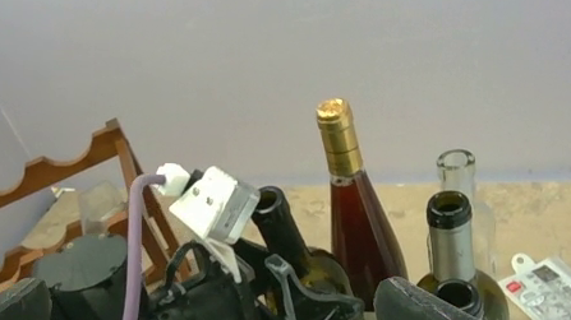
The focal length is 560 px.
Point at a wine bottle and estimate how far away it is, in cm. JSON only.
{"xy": [367, 249], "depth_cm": 52.1}
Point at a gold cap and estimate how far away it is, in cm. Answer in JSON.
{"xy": [332, 111], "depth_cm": 44.7}
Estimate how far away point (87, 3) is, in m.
0.853
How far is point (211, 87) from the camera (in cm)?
87.4
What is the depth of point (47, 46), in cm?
94.2
